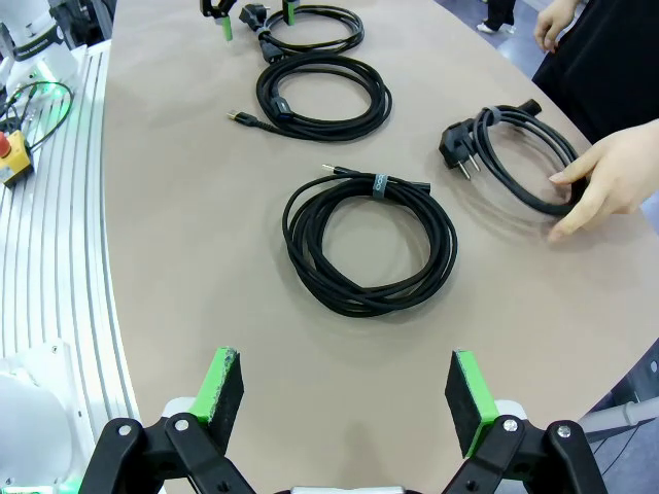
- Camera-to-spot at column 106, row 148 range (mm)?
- about 368mm
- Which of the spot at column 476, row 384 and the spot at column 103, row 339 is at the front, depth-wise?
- the spot at column 476, row 384
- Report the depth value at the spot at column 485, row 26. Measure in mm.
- about 2292mm
